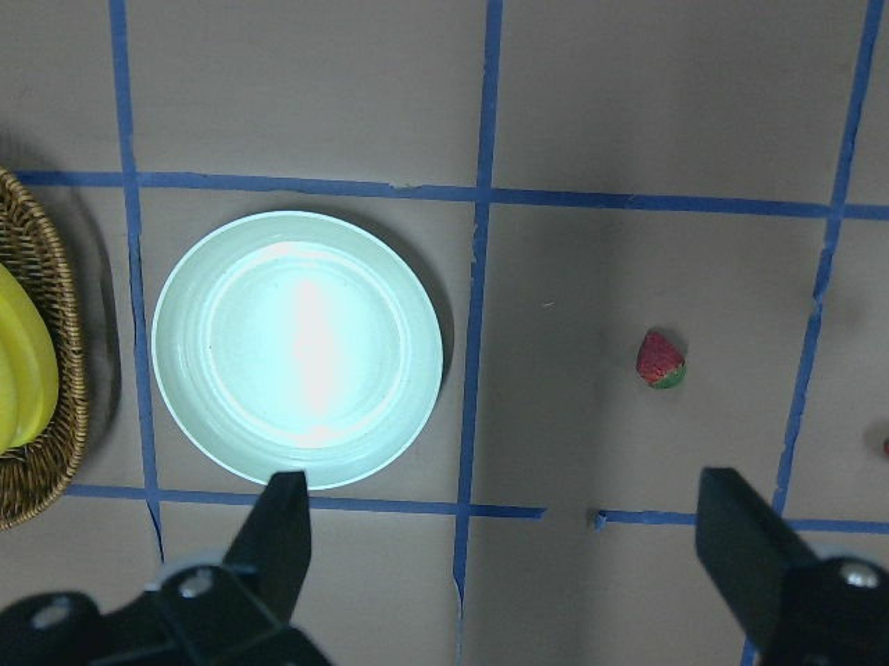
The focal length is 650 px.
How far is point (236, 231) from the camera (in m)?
0.427
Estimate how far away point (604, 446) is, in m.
0.482
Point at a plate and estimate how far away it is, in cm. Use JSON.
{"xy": [297, 336], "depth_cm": 45.7}
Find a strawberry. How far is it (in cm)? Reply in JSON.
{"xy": [659, 361], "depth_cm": 44.0}
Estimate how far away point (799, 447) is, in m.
0.482
